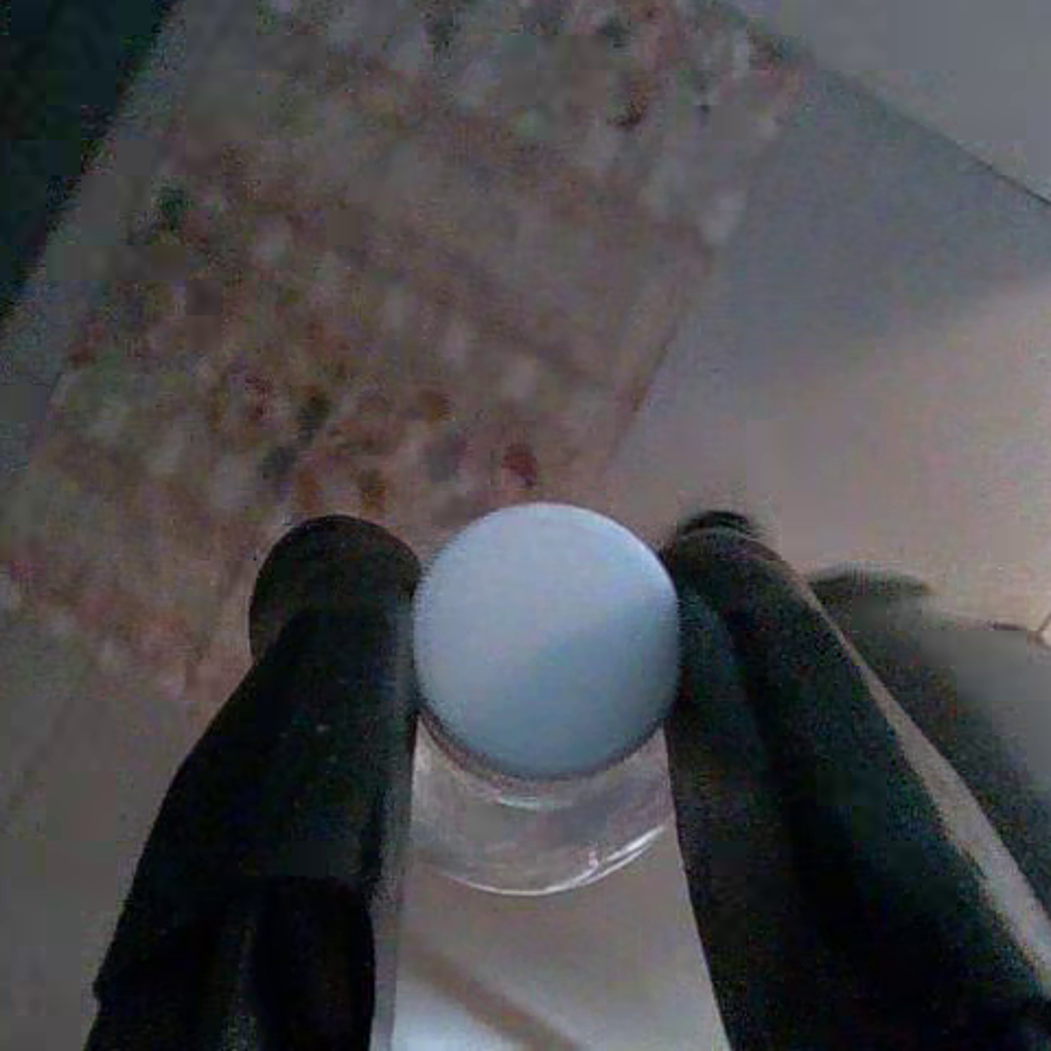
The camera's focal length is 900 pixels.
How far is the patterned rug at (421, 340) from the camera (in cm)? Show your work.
Actual size ≈ 41.0 cm
Endpoints: (146, 203), (618, 439)
Size in pixels = sqrt((618 - 146)^2 + (439 - 203)^2) = 528 px
Distance from the camera = focal length * actual size / size in pixels = 900 * 41.0 / 528 = 69.9 cm
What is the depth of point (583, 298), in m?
0.68
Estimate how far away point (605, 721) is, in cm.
8.5
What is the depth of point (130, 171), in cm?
69.2
